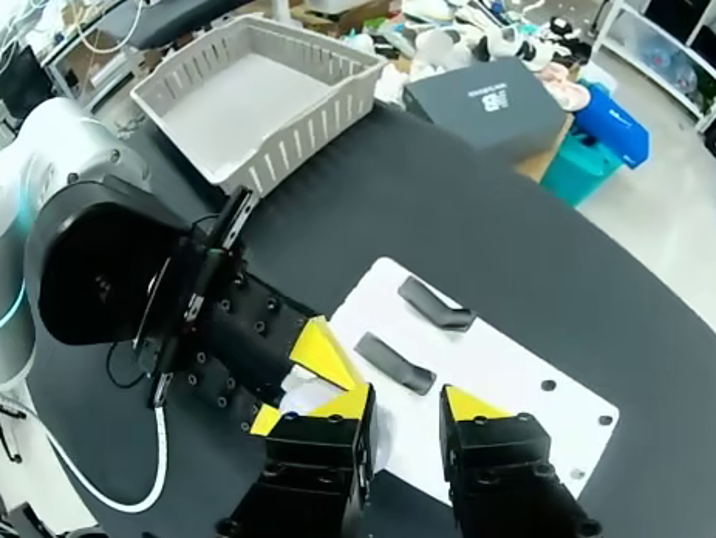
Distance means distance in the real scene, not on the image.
Checking: how far is the point at (614, 257) from the point at (339, 221)? Roughly is fine. 325 mm.
I'd like to know the distance between the point at (170, 57) and the point at (456, 421). Roughly is fine. 605 mm.
what depth is the point at (339, 221) at
Roughly is fine. 340 mm.
i need the depth for the point at (456, 421)
Roughly is fine. 85 mm.
The point at (175, 404) from the point at (299, 78), distance? Roughly is fine. 474 mm.
Can you see whether the point at (175, 404) or the point at (170, 57) is farther from the camera? The point at (170, 57).
